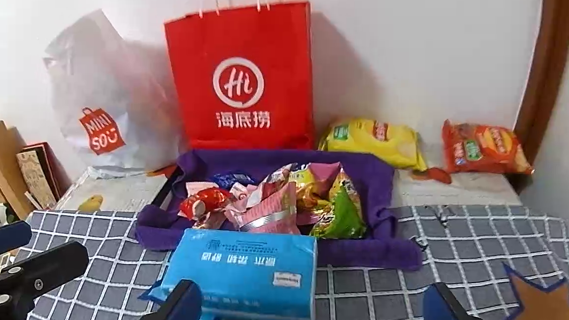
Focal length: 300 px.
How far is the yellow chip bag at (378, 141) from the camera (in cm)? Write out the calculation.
True size ≈ 16.7 cm
Edge pixels: (328, 129), (419, 151)
Apparent size = √((419 − 328)² + (151 − 129)²) = 94 px
Distance = focal length × true size ÷ apparent size = 300 × 16.7 ÷ 94 = 53.3 cm
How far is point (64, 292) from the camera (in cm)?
30.5
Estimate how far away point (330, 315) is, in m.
0.309
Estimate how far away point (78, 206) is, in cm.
44.4
